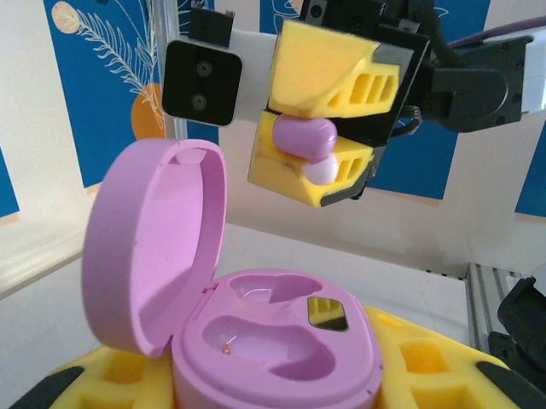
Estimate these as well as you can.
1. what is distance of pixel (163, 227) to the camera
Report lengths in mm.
70
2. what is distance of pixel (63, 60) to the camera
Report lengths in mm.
591
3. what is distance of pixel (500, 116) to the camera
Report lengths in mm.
235
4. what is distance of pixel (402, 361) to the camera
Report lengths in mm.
64
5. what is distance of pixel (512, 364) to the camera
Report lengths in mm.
398
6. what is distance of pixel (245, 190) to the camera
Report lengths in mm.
866
